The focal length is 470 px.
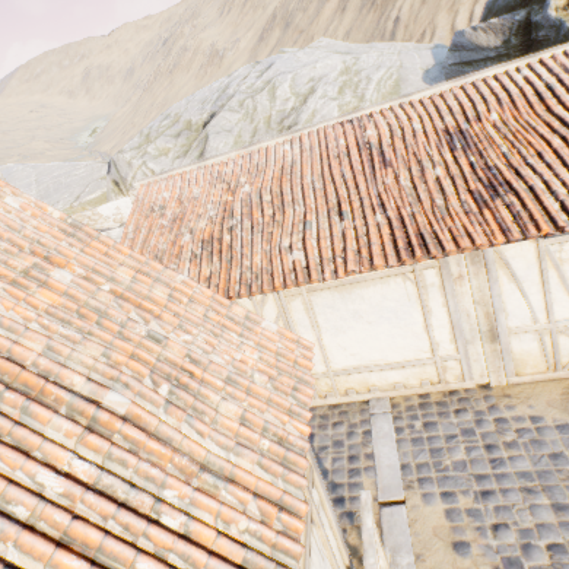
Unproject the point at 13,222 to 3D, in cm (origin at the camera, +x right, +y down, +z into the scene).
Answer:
(-289, -66, 459)

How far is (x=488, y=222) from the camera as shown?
6668mm

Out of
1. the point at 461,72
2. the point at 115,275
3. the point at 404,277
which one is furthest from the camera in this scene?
the point at 461,72

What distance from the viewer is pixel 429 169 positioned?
7782mm

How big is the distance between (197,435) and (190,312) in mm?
1461

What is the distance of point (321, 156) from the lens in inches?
353

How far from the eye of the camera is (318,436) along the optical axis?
8.62 m

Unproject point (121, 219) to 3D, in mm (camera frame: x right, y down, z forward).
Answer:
(-6796, -2724, 18499)

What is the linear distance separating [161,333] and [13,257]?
5.38 ft

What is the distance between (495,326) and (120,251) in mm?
6002

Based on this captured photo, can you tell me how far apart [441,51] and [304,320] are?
20157mm

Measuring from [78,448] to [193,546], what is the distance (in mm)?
1007

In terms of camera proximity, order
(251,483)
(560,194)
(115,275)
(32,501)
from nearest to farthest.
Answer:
(32,501)
(251,483)
(115,275)
(560,194)

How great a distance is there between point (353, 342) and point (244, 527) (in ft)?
17.5

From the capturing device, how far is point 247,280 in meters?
7.38

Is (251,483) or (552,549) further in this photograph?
(552,549)

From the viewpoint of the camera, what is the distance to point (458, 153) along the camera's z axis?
25.5 feet

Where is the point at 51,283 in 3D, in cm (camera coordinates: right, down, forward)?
(-224, -1, 424)

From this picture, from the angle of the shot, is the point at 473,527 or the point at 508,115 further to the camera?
the point at 508,115

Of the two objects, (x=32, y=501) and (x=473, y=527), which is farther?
(x=473, y=527)

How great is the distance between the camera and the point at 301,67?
21.0 m

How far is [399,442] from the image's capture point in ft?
26.6

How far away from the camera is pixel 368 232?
23.6 feet
